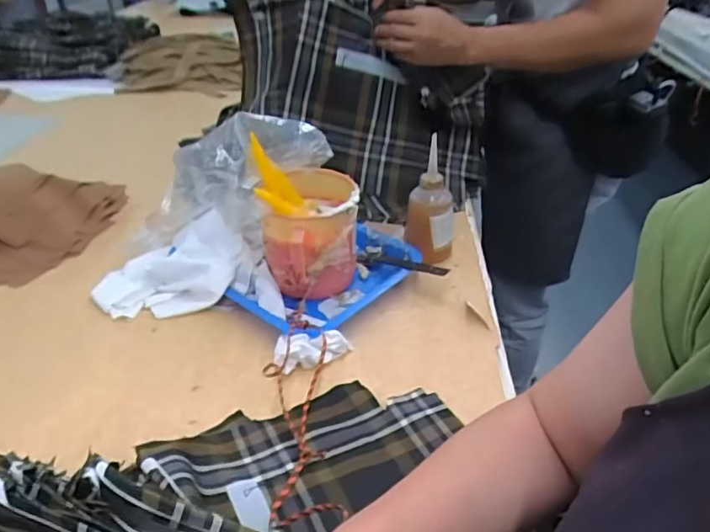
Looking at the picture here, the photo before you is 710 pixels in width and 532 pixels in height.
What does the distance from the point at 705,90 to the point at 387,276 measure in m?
1.873

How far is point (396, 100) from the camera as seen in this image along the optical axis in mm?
868

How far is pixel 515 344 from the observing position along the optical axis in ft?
3.986

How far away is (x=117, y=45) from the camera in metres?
1.439

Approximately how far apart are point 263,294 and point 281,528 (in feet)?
1.003

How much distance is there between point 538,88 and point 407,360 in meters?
0.507

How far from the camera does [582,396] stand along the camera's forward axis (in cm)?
34.1

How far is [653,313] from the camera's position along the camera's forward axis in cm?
27.3

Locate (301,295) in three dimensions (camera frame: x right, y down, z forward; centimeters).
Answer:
(-6.5, 3.6, 67.6)

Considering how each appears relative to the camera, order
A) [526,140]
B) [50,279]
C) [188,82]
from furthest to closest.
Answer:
[188,82]
[526,140]
[50,279]

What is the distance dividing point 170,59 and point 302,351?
1.060m

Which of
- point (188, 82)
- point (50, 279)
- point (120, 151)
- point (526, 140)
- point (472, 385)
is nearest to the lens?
point (472, 385)

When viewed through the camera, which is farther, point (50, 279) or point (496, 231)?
point (496, 231)

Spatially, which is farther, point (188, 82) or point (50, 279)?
point (188, 82)

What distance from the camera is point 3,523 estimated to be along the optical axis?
0.353 metres

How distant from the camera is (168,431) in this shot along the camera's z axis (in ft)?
1.729

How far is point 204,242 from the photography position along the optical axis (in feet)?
2.302

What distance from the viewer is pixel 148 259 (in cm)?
68.6

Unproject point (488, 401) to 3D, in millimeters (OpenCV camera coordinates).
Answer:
(133, 135, 543)

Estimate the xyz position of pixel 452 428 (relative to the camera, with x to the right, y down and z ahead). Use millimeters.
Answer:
(92, 152, 513)

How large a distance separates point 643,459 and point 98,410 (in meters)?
0.493

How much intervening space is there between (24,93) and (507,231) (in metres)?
1.168
